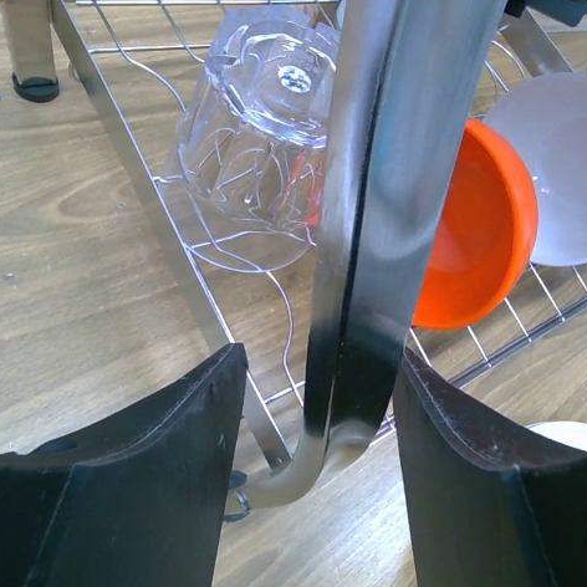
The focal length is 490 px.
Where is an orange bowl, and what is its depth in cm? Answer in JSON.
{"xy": [485, 239], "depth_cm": 24.2}
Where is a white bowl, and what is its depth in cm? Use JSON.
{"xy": [581, 136], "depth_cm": 28.7}
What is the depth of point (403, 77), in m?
0.067
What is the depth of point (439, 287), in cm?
26.6
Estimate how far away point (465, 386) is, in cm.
32.4
